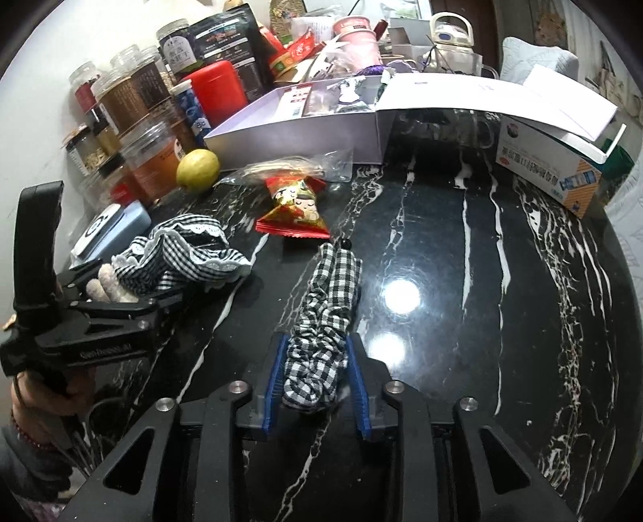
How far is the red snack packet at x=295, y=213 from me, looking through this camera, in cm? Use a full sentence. The distance between the lens and the red snack packet at x=295, y=213 is 17.0 cm.
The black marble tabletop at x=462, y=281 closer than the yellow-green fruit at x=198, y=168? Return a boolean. true
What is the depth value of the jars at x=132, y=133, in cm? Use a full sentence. Looking through the camera, the jars at x=132, y=133 is about 22.7 cm away.
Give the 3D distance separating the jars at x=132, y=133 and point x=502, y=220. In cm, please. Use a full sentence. The Euclidean distance from the jars at x=132, y=133 to point x=502, y=220 measures 43.4 cm.
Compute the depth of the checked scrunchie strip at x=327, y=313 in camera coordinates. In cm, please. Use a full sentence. From where the picture was taken, the checked scrunchie strip at x=327, y=313 is about 12.2 cm away.
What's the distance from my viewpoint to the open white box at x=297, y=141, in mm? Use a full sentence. The camera sees the open white box at x=297, y=141 at a depth of 235 mm.
